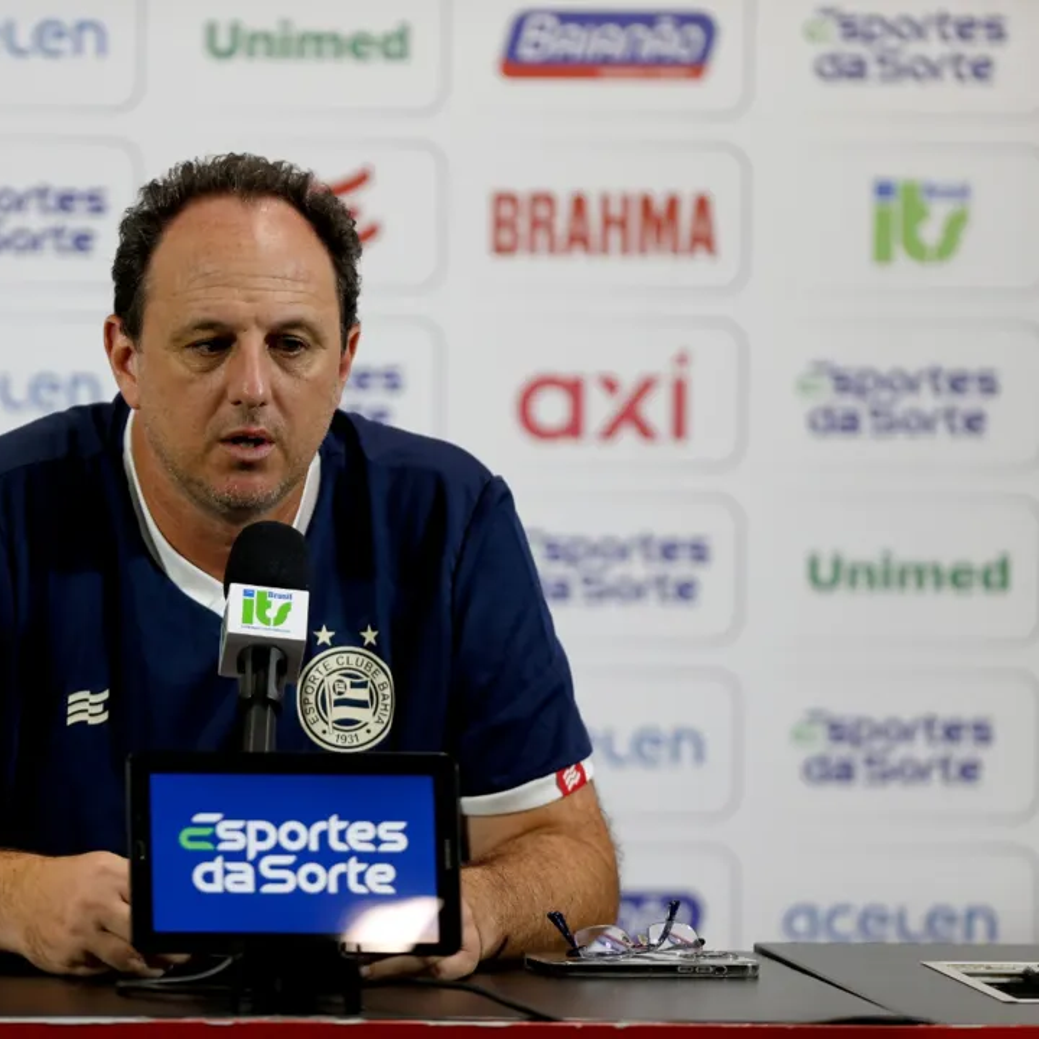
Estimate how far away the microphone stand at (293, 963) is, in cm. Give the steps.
Edge pixels: (279, 646), (277, 1013)
True span parallel to the image plane ≈ 21.3 cm
Apparent span = √((279 - 277)² + (1013 - 646)²) = 367 px
Focal length ≈ 6930 px
Distance from the camera = focal length · true span / apparent span = 6930 · 21.3 / 367 = 402.2 cm
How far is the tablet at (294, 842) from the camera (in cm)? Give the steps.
Edge pixels: (130, 854), (459, 854)
True span parallel to the image plane ≈ 19.1 cm
Apparent span = 459 - 130 = 329 px
Distance from the camera = focal length · true span / apparent span = 6930 · 19.1 / 329 = 402.3 cm
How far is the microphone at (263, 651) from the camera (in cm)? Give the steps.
Edge pixels: (271, 522), (255, 752)
True span parallel to the image plane ≈ 13.8 cm
Apparent span = √((271 - 255)² + (752 - 522)²) = 231 px
Distance from the camera = focal length · true span / apparent span = 6930 · 13.8 / 231 = 414.0 cm
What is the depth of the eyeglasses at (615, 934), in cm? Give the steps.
Edge pixels: (547, 915), (704, 944)
True span parallel to the image plane ≈ 9.8 cm
Apparent span = √((704 - 547)² + (944 - 915)²) = 160 px
Distance from the camera = focal length · true span / apparent span = 6930 · 9.8 / 160 = 424.5 cm
